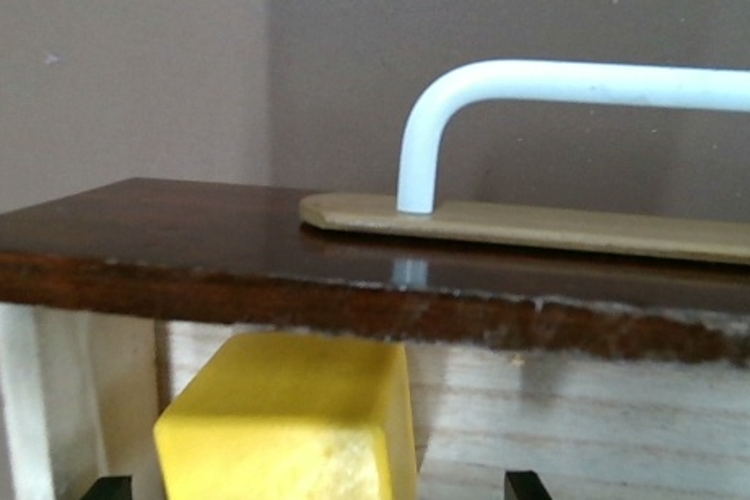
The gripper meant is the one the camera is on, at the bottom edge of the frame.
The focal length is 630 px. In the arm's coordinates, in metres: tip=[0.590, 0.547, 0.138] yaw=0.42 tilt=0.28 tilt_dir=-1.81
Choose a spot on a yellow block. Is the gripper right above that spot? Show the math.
Yellow block: at (292, 473)
Spot straight below the gripper: (320, 484)
Error right in the image ≈ 0.001 m
Error up in the image ≈ 0.028 m
Image right, in the arm's axes = (cos(yaw), sin(yaw)) = (cos(0.42), sin(0.42)) = (0.913, 0.408)
Image up, in the arm's axes = (-sin(yaw), cos(yaw)) = (-0.408, 0.913)
Move = error right × image right + error up × image up = 0.001 × (0.913, 0.408) + 0.028 × (-0.408, 0.913) = (-0.011, 0.026) m
Goal = tip + move = (0.590, 0.547) + (-0.011, 0.026) = (0.579, 0.573) m
Distance to move = √((-0.011)² + 0.026²) = 0.028 m
Lined up (within 0.02 m)? 0.028 ≥ 0.02, so no
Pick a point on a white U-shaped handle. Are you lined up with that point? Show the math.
White U-shaped handle: at (619, 98)
Spot straight below the gripper: (320, 484)
Error right in the image ≈ 0.061 m
Error up in the image ≈ 0.099 m
Image right, in the arm's axes = (cos(yaw), sin(yaw)) = (cos(0.42), sin(0.42)) = (0.913, 0.408)
Image up, in the arm's axes = (-sin(yaw), cos(yaw)) = (-0.408, 0.913)
Move = error right × image right + error up × image up = 0.061 × (0.913, 0.408) + 0.099 × (-0.408, 0.913) = (0.015, 0.115) m
Goal = tip + move = (0.590, 0.547) + (0.015, 0.115) = (0.605, 0.662) m
Distance to move = √(0.015² + 0.115²) = 0.116 m
Lined up (within 0.02 m)? 0.116 ≥ 0.02, so no
